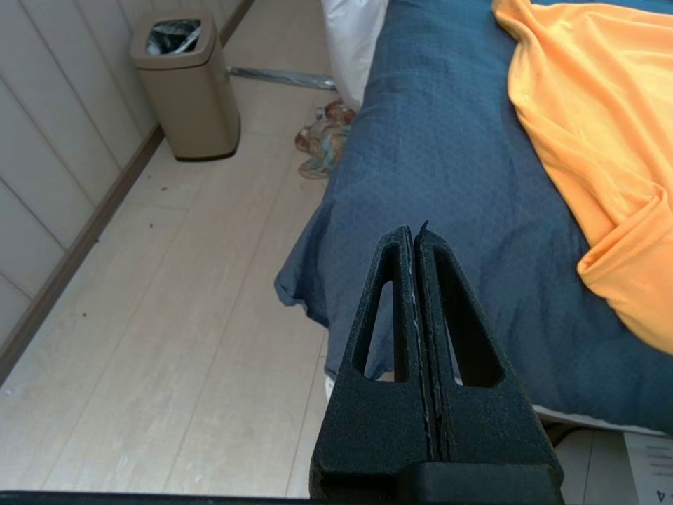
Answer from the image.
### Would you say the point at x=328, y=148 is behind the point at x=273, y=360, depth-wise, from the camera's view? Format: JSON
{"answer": true}

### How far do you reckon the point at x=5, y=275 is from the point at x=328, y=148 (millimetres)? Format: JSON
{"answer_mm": 779}

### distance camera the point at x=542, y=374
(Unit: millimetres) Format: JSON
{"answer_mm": 416}

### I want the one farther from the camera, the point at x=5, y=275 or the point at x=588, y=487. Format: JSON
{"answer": "point at x=5, y=275"}

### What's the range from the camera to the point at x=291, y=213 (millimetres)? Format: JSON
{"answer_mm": 1177}

